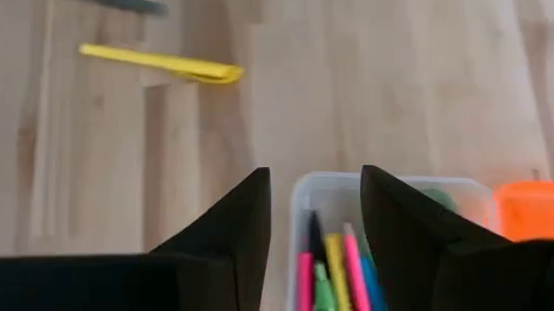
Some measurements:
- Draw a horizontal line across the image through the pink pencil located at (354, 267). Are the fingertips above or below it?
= above
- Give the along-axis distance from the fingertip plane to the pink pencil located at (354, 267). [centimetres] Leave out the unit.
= 8.1
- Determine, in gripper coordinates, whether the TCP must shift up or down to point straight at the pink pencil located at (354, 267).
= down
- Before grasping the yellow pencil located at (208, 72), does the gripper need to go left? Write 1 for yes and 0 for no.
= 1
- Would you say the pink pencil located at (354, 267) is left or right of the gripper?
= right
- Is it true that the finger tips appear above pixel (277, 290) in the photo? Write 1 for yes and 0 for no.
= 1
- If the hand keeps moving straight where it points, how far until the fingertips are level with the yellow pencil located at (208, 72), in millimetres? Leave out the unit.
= 169
